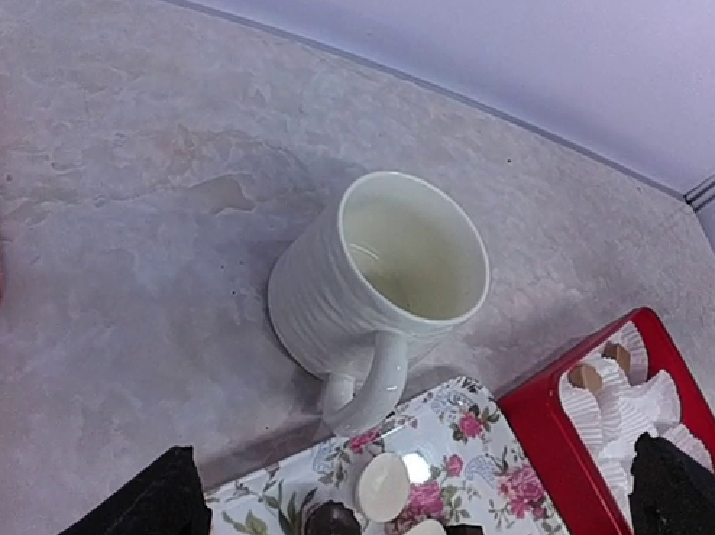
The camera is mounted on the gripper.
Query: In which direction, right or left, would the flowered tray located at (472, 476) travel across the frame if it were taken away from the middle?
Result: right
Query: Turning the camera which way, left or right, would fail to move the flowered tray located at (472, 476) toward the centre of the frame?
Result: left
